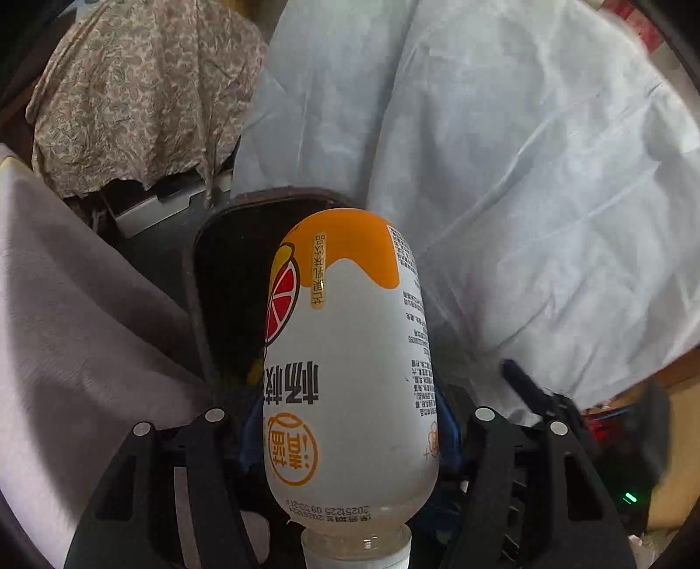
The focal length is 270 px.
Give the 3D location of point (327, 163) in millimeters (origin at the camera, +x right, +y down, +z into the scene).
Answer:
(-35, -189, 362)

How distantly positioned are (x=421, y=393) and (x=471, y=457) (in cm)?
2.6

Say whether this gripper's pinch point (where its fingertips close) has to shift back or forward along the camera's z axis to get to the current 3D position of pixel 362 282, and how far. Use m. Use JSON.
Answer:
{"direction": "back", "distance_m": 0.050}

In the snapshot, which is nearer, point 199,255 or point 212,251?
point 199,255

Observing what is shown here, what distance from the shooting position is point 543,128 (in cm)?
14.4

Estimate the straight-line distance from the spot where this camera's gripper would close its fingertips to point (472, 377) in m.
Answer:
0.22

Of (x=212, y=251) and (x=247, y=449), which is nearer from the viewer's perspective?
(x=247, y=449)

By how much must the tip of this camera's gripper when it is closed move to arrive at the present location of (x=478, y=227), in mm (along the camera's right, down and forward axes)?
(118, -95, 93)

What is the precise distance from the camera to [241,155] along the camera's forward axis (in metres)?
0.49

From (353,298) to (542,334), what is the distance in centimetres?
22.1

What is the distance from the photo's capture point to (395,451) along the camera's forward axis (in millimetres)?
62

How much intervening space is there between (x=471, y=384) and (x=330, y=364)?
278 millimetres

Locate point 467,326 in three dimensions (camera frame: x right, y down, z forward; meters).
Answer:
(0.126, 0.037, 0.270)

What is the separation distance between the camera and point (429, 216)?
0.27m

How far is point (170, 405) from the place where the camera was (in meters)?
0.18

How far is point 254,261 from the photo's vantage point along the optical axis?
14.53 inches

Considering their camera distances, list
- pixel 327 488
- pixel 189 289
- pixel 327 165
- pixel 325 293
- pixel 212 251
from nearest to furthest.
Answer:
pixel 327 488 < pixel 325 293 < pixel 189 289 < pixel 212 251 < pixel 327 165

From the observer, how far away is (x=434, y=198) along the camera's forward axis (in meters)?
0.25

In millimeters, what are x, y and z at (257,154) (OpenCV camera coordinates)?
(-185, -270, 454)

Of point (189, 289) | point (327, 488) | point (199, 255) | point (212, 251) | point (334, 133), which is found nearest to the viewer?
point (327, 488)

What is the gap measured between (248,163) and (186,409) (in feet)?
1.58

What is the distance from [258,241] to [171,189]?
644 millimetres

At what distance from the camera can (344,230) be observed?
0.289 ft

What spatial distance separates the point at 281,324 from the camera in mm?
80

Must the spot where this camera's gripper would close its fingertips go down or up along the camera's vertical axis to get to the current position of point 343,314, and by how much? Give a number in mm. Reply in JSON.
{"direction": "up", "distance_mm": 29}

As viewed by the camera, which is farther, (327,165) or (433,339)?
(327,165)

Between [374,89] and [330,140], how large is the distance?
0.10 metres
